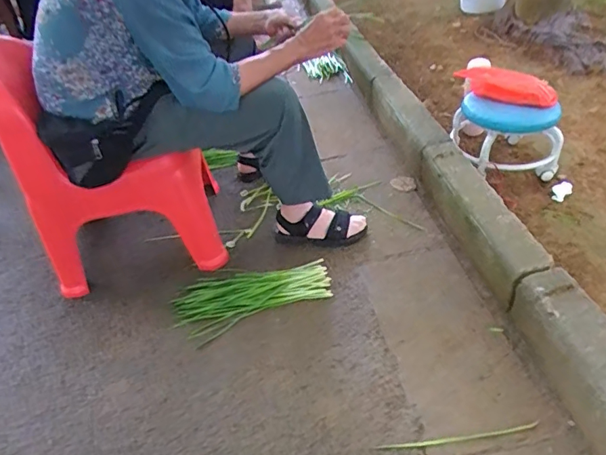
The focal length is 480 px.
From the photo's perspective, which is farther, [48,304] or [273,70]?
[48,304]

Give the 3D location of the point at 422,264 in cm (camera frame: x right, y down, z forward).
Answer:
(28.2, 8.7, 114.6)

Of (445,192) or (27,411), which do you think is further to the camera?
(445,192)

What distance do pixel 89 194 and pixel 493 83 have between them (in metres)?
1.038

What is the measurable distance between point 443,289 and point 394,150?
1.762 ft

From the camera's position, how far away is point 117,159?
0.940 m

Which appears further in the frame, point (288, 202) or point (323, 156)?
point (323, 156)

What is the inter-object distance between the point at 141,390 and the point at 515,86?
1164mm

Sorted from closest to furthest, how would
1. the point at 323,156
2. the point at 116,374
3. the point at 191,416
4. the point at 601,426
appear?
the point at 601,426 < the point at 191,416 < the point at 116,374 < the point at 323,156

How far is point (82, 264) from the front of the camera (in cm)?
119.9

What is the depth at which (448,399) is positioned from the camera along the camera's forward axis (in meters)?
0.874

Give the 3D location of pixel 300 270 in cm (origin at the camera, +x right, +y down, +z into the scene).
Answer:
(-0.5, 9.8, 111.7)

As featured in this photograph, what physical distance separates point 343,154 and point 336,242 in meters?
0.397

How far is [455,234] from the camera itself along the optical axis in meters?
1.145

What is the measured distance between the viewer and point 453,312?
102.1 centimetres

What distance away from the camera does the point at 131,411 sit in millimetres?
935

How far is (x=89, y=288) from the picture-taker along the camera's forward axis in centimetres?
123.4

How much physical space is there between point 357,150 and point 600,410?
3.226 feet

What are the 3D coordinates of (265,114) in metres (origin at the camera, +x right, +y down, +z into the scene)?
(-0.074, -0.224, 0.967)

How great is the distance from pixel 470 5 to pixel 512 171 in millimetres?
1134

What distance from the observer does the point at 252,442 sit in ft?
2.799

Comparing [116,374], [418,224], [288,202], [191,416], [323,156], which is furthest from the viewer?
[323,156]

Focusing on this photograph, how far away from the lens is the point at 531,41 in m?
1.863
